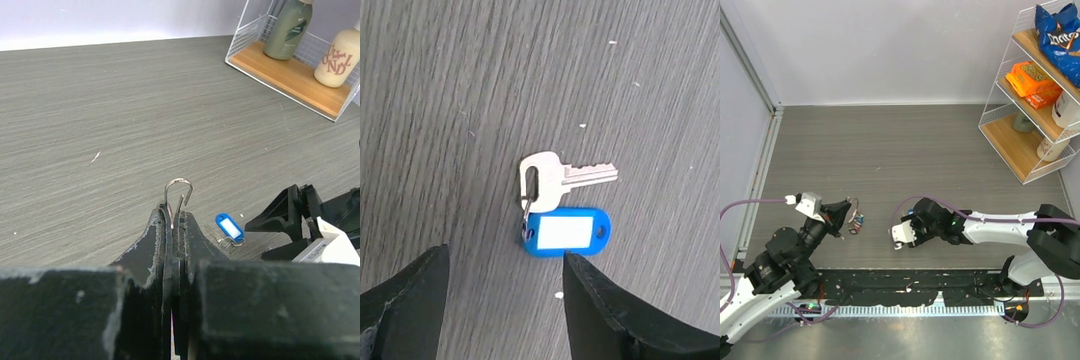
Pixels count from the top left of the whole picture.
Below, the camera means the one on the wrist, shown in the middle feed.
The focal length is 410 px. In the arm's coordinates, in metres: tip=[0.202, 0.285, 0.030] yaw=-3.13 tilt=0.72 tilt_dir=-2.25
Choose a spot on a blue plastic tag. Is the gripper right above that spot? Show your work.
Blue plastic tag: at (565, 229)
Going straight down, the gripper lands at: (482, 241)
Error right in the picture ≈ 0.038 m
Error up in the picture ≈ 0.000 m
Picture right, in the arm's axes = (cos(yaw), sin(yaw)) = (cos(-3.13), sin(-3.13)) = (-1.000, -0.012)
Picture up, in the arm's axes = (-sin(yaw), cos(yaw)) = (0.012, -1.000)
Move = error right × picture right + error up × picture up = 0.038 × (-1.000, -0.012) + 0.000 × (0.012, -1.000) = (-0.038, 0.000) m
New position = tip + move = (0.202, 0.285) + (-0.038, 0.000) = (0.164, 0.285) m
Distance to move = √((-0.038)² + 0.000²) = 0.038 m
Lined up (within 0.02 m)? 0.038 ≥ 0.02, so no
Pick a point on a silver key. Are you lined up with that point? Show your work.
Silver key: at (555, 177)
Going straight down, the gripper lands at: (482, 241)
Error right in the picture ≈ 0.032 m
Error up in the picture ≈ 0.024 m
Picture right, in the arm's axes = (cos(yaw), sin(yaw)) = (cos(-3.13), sin(-3.13)) = (-1.000, -0.012)
Picture up, in the arm's axes = (-sin(yaw), cos(yaw)) = (0.012, -1.000)
Move = error right × picture right + error up × picture up = 0.032 × (-1.000, -0.012) + 0.024 × (0.012, -1.000) = (-0.032, -0.024) m
New position = tip + move = (0.202, 0.285) + (-0.032, -0.024) = (0.170, 0.261) m
Distance to move = √((-0.032)² + (-0.024)²) = 0.040 m
Lined up (within 0.02 m)? 0.040 ≥ 0.02, so no
